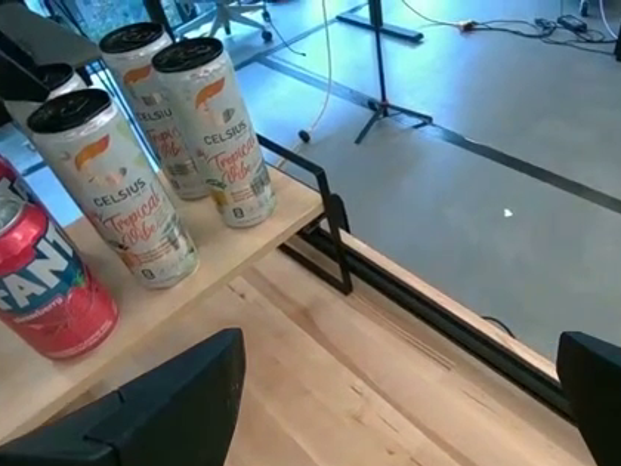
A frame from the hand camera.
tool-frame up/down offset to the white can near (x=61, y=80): Up by 6.1 cm
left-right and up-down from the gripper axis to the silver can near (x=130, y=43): Left by 20.5 cm / up by 8.9 cm
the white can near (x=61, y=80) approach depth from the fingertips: 27.8 cm
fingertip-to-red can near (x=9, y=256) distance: 29.5 cm
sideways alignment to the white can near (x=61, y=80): Left by 23.8 cm
